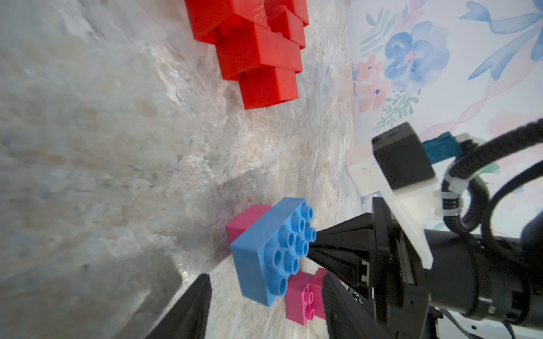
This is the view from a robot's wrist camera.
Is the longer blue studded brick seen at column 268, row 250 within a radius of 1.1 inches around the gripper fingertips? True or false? true
